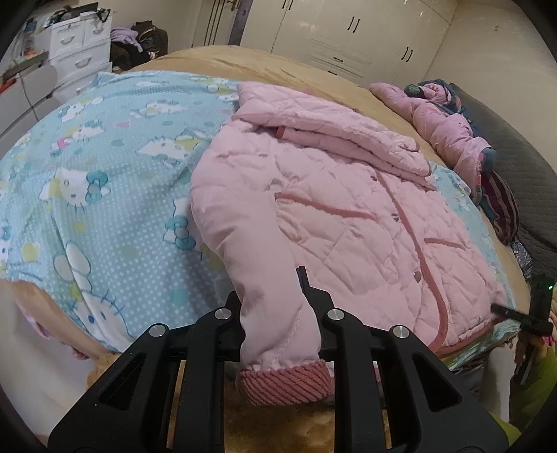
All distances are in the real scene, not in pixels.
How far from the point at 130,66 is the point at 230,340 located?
1.743m

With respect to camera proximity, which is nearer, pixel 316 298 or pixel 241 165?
pixel 316 298

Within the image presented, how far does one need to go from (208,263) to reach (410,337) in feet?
0.535

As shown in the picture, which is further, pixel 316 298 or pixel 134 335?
pixel 134 335

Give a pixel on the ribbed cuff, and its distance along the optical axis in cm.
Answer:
[284, 385], 5.6 cm

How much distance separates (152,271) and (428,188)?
55.3cm

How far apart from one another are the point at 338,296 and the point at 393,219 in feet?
0.536

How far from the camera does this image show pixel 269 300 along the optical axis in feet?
0.246

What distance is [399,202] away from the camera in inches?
12.29

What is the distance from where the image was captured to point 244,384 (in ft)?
0.192

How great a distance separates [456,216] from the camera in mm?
373

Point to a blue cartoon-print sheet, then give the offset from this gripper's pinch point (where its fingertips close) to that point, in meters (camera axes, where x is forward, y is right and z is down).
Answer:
[104, 195], offset (0.048, -0.192, -0.065)

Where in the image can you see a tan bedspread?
(279, 66)

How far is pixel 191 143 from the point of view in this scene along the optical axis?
0.287 m

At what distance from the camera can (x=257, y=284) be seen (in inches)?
3.19

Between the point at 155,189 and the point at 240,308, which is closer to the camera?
the point at 240,308

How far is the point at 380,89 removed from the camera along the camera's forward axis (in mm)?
1301

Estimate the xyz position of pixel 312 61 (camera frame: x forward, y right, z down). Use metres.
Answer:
(1.983, 0.398, -1.893)

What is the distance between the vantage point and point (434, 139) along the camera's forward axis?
883mm

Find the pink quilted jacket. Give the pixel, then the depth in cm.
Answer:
(348, 209), 24.0 cm

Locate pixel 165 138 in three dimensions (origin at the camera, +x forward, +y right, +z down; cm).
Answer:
(27.6, -17.1, -12.8)
